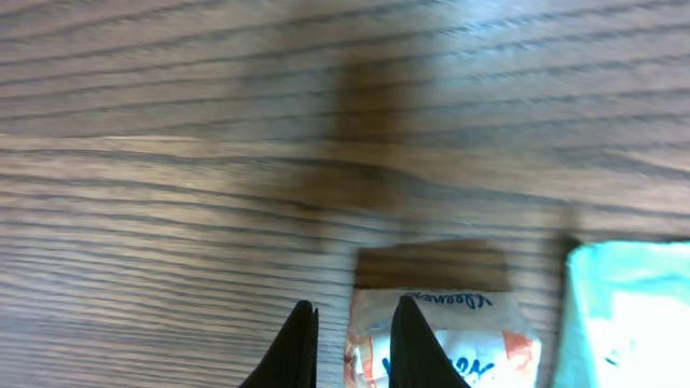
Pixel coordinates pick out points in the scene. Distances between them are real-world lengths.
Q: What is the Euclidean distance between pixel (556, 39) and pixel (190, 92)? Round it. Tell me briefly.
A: Around 0.10 metres.
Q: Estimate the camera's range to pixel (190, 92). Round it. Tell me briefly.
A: The depth is 0.10 metres.
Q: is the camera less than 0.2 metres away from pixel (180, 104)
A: yes
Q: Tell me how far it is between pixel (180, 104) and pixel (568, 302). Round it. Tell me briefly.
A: I'd say 0.13 metres.
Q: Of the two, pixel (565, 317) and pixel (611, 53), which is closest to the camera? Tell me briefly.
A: Pixel (611, 53), by the look of it.
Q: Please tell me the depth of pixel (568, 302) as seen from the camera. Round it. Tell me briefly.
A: The depth is 0.11 metres.
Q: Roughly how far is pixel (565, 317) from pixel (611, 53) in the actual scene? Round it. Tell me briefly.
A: That's roughly 0.08 metres.
